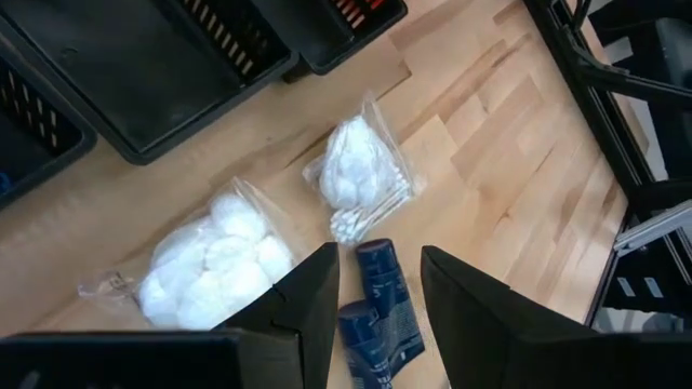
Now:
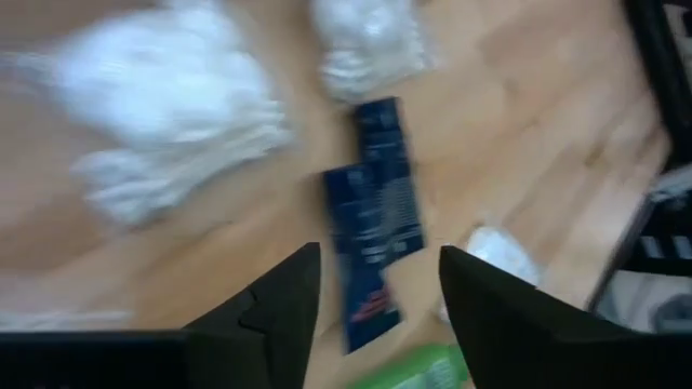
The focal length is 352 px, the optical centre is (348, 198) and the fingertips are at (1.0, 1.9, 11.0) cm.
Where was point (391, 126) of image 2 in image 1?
[388, 269]
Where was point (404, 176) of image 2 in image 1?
[403, 301]
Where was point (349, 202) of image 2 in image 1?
[362, 342]
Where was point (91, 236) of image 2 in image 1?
out of view
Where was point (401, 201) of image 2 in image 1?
[402, 320]
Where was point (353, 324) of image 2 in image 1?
out of view
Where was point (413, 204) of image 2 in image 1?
[412, 319]
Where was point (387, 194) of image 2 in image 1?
[390, 319]
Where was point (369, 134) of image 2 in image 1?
[371, 276]
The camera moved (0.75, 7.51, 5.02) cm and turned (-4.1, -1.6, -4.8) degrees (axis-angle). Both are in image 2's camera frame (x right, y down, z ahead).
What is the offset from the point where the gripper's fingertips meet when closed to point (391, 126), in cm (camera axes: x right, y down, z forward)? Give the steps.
Match in image 1: (388, 269)
Lens distortion: small
Without the rotation = (388, 269) rotated by (4.1, 1.6, 4.8) degrees = (392, 247)
Parallax in y = 247 - 126 = 121 px
Pixels from centre = 247 - 198 = 49 px
Depth = (focal length * move down - pixels from centre * move ahead) / parallax = (352 * 7.51 - 49 * 5.02) / 121 = (2643.52 - 245.98) / 121 = 2397.54 / 121 = 19.8 cm
Right of the camera = (x - centre x) * depth / focal length = (391 - 348) * 19.8 / 352 = 2.4 cm
Down from the camera = (y - centre y) * depth / focal length = (126 - 198) * 19.8 / 352 = -4.1 cm
From the fingertips = (right, down, depth) - fingertips = (2.4, -4.1, 19.8) - (1.0, 1.9, 11.0) = (1.4, -6.0, 8.8) cm
Would the fingertips close on that exact spot? no
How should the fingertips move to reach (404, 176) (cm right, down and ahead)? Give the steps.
Match in image 1: (403, 301)
Lens distortion: small
Without the rotation = (403, 301) rotated by (4.1, 1.6, 4.8) degrees = (404, 279)
Parallax in y = 279 - 176 = 103 px
Pixels from centre = 279 - 198 = 81 px
Depth = (focal length * move down - pixels from centre * move ahead) / parallax = (352 * 7.51 - 81 * 5.02) / 103 = (2643.52 - 406.62) / 103 = 2236.9 / 103 = 21.7 cm
Right of the camera = (x - centre x) * depth / focal length = (404 - 348) * 21.7 / 352 = 3.5 cm
Down from the camera = (y - centre y) * depth / focal length = (176 - 198) * 21.7 / 352 = -1.4 cm
From the fingertips = (right, down, depth) - fingertips = (3.5, -1.4, 21.7) - (1.0, 1.9, 11.0) = (2.5, -3.3, 10.7) cm
Would the fingertips close on that exact spot? no
